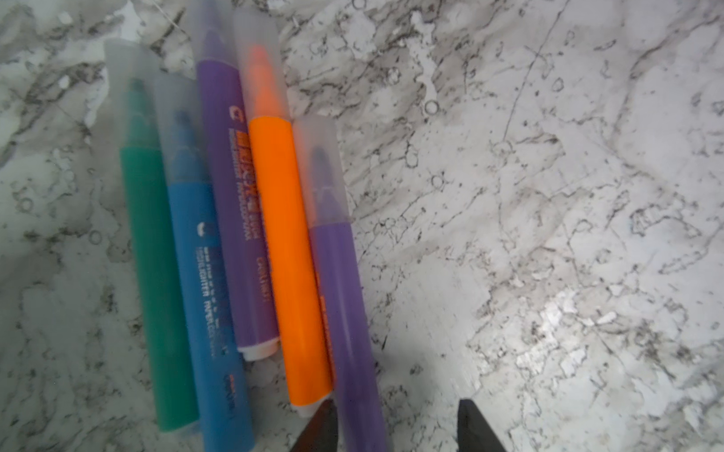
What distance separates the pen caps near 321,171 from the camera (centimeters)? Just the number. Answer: 11.6
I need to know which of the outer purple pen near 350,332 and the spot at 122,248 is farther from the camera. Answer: spot at 122,248
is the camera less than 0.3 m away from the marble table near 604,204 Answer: yes
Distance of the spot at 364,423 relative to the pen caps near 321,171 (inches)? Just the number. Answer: 3.3
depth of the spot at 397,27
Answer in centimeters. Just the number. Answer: 11.8
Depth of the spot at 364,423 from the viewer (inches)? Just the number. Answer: 3.8
